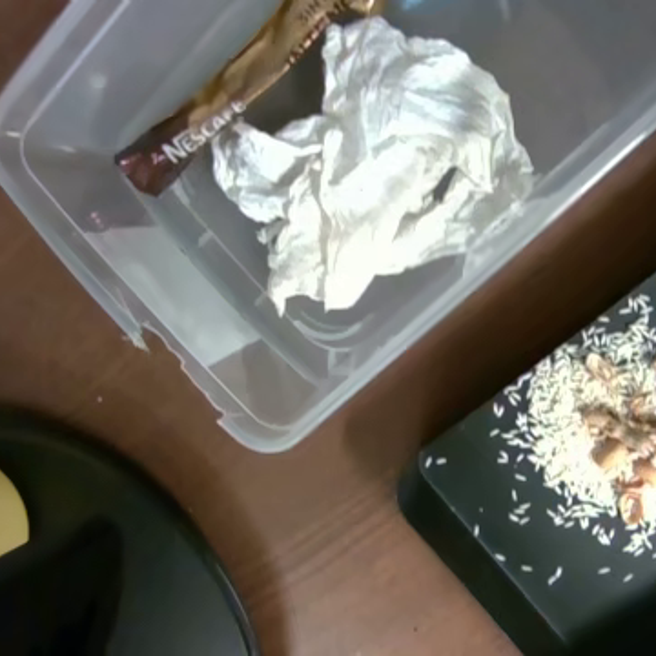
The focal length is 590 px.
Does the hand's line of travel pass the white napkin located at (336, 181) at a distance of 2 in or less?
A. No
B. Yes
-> B
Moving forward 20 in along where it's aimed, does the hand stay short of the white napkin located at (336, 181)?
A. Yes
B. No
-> B
